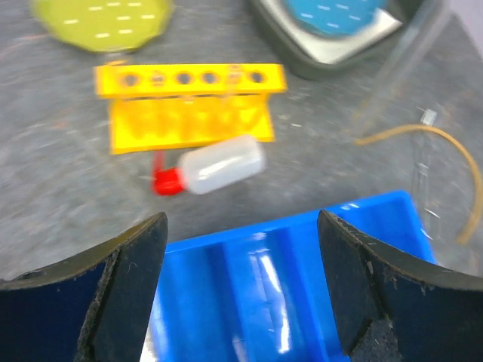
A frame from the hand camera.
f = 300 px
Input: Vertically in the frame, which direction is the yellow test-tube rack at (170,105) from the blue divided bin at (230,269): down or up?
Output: Up
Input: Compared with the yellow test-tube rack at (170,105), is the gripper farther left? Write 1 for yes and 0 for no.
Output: 0
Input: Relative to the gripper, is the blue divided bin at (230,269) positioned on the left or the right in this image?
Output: Left
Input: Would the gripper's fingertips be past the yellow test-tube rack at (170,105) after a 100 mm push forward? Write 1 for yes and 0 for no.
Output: 0
